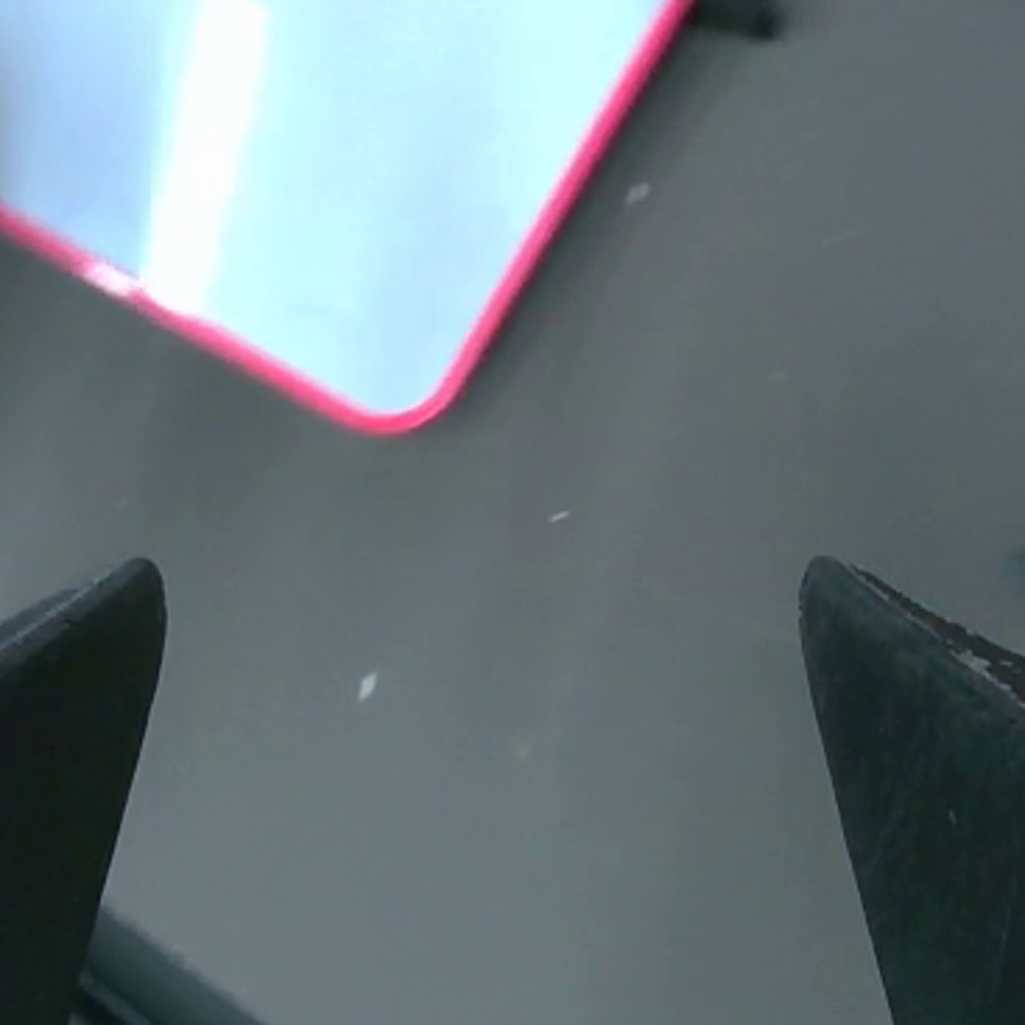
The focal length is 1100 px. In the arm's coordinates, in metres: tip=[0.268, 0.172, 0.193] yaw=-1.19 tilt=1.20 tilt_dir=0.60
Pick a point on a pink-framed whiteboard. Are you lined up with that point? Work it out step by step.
Pink-framed whiteboard: pixel (280, 37)
Where the gripper would land if it went straight down: (803, 657)
Error right in the image ≈ -0.121 m
Error up in the image ≈ 0.179 m
Image right, in the arm's axes = (cos(yaw), sin(yaw)) = (cos(-1.19), sin(-1.19)) = (0.372, -0.928)
Image up, in the arm's axes = (-sin(yaw), cos(yaw)) = (0.928, 0.372)
Move = error right · image right + error up · image up = -0.121 · (0.372, -0.928) + 0.179 · (0.928, 0.372) = (0.121, 0.179) m
Target = tip + move = (0.268, 0.172) + (0.121, 0.179) = (0.389, 0.351) m
Distance to move = √(0.121² + 0.179²) = 0.216 m
Lined up (within 0.02 m)? 0.216 ≥ 0.02, so no
